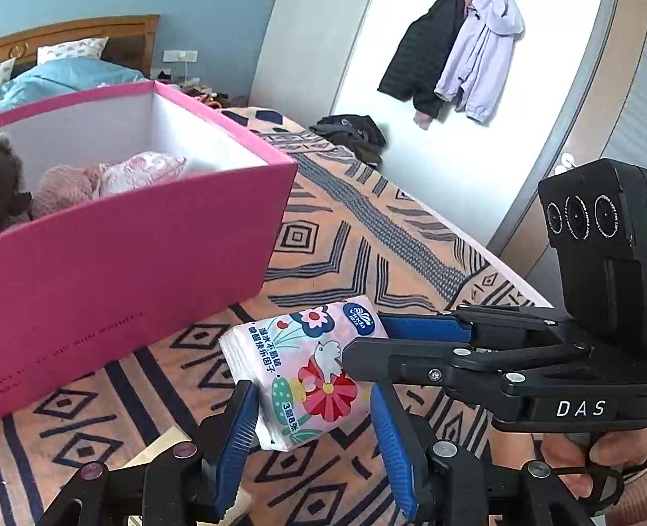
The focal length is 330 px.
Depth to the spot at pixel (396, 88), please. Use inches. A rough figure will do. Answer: 58
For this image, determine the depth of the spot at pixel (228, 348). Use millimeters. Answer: 129
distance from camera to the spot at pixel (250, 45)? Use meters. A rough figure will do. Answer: 2.02
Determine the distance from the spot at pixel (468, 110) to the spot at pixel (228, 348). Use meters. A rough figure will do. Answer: 1.47
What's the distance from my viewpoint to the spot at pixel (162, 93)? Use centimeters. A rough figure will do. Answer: 27
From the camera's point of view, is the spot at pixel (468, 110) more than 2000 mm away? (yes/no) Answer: no
